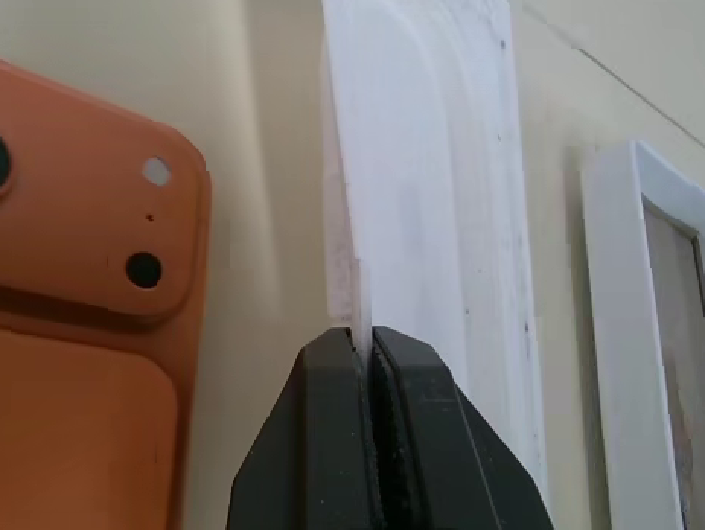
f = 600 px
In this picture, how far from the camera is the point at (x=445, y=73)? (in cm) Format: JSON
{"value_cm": 17.0}
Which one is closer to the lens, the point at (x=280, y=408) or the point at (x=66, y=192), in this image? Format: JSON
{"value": "point at (x=280, y=408)"}
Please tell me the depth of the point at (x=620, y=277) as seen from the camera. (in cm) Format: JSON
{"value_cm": 23.8}
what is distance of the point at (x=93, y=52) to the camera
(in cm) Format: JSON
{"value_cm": 13.2}
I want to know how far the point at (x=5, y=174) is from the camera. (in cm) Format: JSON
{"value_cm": 9.8}
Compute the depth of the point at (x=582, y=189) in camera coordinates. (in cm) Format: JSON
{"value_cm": 26.6}
